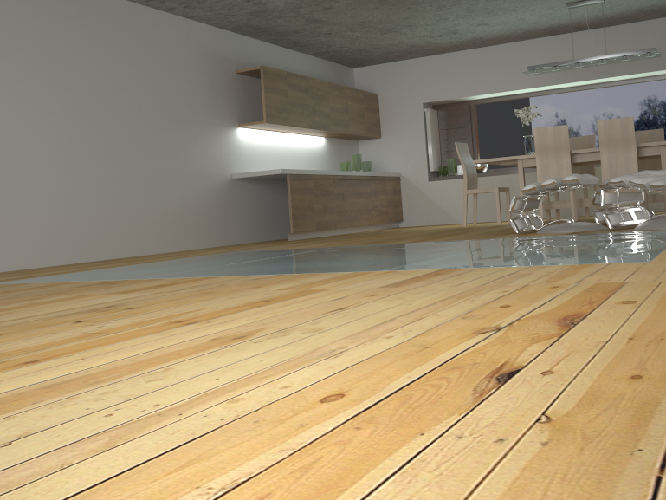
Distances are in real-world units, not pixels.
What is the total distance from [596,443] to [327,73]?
10.3 metres

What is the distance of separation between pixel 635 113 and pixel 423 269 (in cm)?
789

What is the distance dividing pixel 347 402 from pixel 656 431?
41 cm

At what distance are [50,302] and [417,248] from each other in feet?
8.50

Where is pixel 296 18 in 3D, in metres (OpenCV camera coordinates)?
(-0.40, -2.55, 8.37)

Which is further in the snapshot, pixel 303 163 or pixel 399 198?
pixel 399 198

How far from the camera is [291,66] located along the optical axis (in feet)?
32.5

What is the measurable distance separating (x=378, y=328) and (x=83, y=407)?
720 mm

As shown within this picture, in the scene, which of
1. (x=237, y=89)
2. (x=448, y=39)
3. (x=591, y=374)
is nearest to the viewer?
(x=591, y=374)

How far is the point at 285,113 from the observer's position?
9.03 meters

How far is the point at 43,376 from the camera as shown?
1475 millimetres

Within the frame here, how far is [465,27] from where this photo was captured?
9254 millimetres

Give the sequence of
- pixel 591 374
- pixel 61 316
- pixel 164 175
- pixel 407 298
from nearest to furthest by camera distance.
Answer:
pixel 591 374, pixel 407 298, pixel 61 316, pixel 164 175

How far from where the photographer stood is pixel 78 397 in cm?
127

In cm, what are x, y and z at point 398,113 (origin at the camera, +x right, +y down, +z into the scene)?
(97, -202, 1120)

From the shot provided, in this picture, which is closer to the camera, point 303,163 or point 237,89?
point 237,89

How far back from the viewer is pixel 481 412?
3.19ft

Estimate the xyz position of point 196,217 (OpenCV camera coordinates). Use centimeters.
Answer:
(-143, -35, 813)

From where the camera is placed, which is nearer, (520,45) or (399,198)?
(520,45)

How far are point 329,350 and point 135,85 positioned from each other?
6442 mm

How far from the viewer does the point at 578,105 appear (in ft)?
34.0

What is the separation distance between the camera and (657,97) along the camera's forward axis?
987 cm

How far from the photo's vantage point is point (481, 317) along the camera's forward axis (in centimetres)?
177
